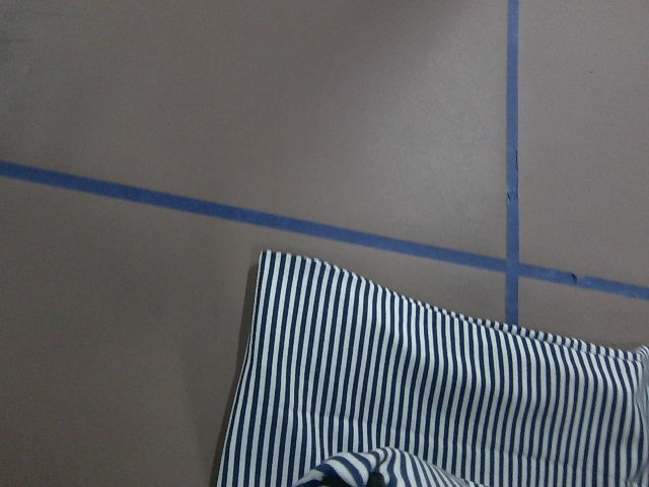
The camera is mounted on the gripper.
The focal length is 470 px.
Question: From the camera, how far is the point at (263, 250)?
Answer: Somewhere near 12.3 in.

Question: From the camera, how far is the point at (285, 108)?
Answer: Somewhere near 13.5 in.

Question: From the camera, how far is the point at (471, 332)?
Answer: Somewhere near 12.3 in.

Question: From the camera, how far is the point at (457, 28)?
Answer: Somewhere near 15.3 in.

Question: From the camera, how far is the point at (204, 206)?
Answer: Somewhere near 12.4 in.

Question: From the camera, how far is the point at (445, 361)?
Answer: Somewhere near 11.9 in.

